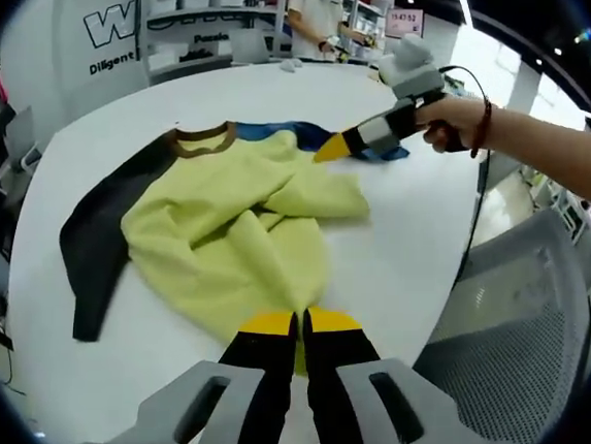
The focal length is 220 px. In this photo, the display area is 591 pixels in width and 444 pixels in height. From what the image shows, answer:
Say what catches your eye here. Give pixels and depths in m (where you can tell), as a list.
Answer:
- garment (228, 233): 0.223 m
- black sleeve (97, 242)
- blue sleeve (298, 134)
- white table (267, 91): 0.607 m
- person (317, 14)

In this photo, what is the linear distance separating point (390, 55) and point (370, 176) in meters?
0.202

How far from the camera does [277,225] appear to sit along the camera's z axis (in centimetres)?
24.5

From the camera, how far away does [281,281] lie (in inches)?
6.98

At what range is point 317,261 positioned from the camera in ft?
0.666

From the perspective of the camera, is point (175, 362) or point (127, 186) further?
point (127, 186)

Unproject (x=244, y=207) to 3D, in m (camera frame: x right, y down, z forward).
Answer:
(-0.055, -0.016, 0.232)

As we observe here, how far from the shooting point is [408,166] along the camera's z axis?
387mm

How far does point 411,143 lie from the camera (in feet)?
1.550

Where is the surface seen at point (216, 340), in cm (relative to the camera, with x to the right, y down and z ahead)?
(-6.7, 10.2, 15.9)

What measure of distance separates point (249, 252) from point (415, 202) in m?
0.267

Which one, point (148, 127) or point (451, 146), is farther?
point (148, 127)

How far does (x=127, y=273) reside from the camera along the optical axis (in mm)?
182

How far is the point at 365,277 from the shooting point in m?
0.220

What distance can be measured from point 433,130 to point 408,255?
153 millimetres

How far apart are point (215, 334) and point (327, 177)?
223 millimetres

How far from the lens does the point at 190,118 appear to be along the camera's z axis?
0.434 m
